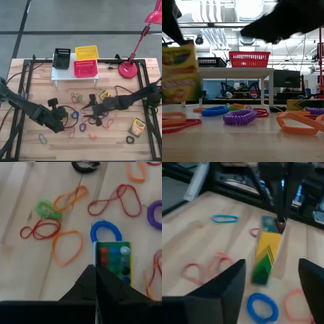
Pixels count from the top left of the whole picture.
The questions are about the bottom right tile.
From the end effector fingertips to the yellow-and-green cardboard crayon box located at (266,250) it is 10.2 centimetres.
